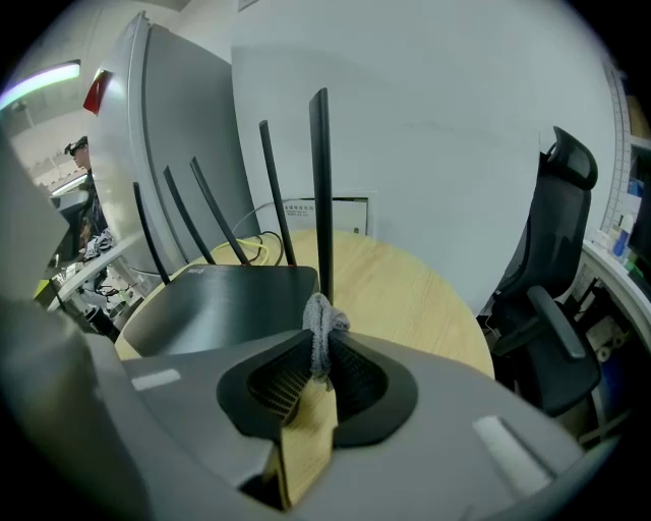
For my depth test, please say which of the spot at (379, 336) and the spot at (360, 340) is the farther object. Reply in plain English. From the camera's viewpoint, the farther of the spot at (379, 336) and the spot at (360, 340) is the spot at (379, 336).
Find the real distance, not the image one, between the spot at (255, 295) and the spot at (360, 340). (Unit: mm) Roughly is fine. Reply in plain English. Straight-line distance, the spot at (255, 295) to the spot at (360, 340): 122 millimeters.
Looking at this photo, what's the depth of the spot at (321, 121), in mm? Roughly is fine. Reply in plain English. The distance from the camera to the spot at (321, 121) is 81 millimeters.
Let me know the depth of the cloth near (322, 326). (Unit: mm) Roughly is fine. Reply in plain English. The cloth near (322, 326) is at a depth of 105 millimeters.
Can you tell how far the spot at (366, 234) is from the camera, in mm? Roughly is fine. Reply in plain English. The camera sees the spot at (366, 234) at a depth of 406 millimeters.
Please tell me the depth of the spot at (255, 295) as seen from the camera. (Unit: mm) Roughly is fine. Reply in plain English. The depth of the spot at (255, 295) is 158 millimeters.
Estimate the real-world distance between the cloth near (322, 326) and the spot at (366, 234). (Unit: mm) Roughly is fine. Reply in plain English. Measured point to point, the cloth near (322, 326) and the spot at (366, 234) are 341 millimeters apart.
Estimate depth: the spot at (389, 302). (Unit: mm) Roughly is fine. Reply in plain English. The camera sees the spot at (389, 302) at a depth of 190 millimeters.
